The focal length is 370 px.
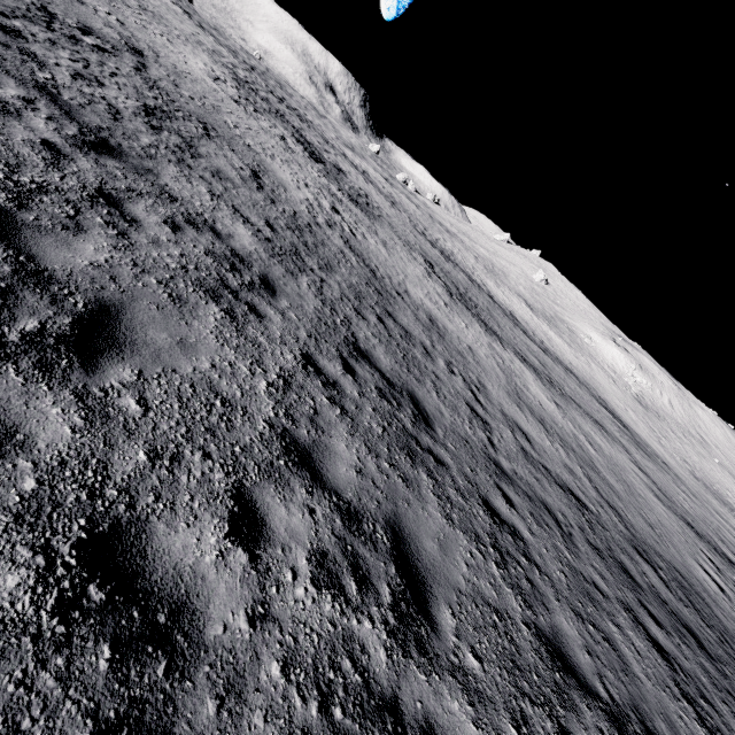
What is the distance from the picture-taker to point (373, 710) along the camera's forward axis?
2715 mm

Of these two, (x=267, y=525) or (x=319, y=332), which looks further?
(x=319, y=332)

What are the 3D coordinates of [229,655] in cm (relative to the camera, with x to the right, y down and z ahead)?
(-90, 187, 238)

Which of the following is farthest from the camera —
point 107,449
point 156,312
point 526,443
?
point 526,443

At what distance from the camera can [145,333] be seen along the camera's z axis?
13.6ft

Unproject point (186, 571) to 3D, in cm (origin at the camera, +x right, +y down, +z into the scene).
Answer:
(-128, 145, 261)

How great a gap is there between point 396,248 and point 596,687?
20.9m

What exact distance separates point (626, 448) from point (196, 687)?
29094mm

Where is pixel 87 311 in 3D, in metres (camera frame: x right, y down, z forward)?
(-2.91, -0.58, 3.83)

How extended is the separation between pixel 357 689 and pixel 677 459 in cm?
5039

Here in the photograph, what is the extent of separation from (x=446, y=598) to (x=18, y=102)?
33.4 feet

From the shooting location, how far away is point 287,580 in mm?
3041

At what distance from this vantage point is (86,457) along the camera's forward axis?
274cm

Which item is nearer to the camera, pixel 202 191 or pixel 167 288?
pixel 167 288

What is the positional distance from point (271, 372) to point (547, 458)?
9.94m

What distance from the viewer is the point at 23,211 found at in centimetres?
433

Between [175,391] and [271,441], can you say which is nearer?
[175,391]

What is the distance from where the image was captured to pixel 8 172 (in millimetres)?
4711

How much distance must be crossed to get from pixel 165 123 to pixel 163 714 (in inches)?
548

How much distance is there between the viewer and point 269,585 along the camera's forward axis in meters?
2.91

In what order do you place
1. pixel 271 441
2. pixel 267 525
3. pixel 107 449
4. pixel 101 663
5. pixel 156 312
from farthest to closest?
pixel 156 312, pixel 271 441, pixel 267 525, pixel 107 449, pixel 101 663

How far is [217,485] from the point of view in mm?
3285

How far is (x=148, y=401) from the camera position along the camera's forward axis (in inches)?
137
